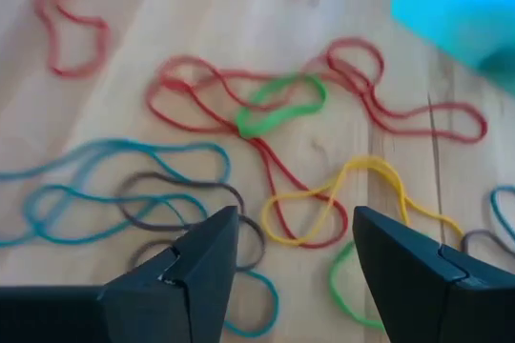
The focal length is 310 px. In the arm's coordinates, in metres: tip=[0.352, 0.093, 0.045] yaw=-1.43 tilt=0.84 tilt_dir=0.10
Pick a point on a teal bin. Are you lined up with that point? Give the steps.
Teal bin: at (511, 37)
Going straight down, the gripper lands at: (289, 257)
Offset right in the picture ≈ 0.155 m
Offset up in the picture ≈ 0.146 m
Picture right, in the arm's axes = (cos(yaw), sin(yaw)) = (cos(-1.43), sin(-1.43)) = (0.140, -0.990)
Picture up, in the arm's axes = (-sin(yaw), cos(yaw)) = (0.990, 0.140)
Move = offset right · picture right + offset up · picture up = 0.155 · (0.140, -0.990) + 0.146 · (0.990, 0.140) = (0.166, -0.133) m
Target = tip + move = (0.352, 0.093) + (0.166, -0.133) = (0.518, -0.040) m
Distance to move = √(0.166² + (-0.133)²) = 0.213 m
Lined up (within 0.02 m)? 0.213 ≥ 0.02, so no
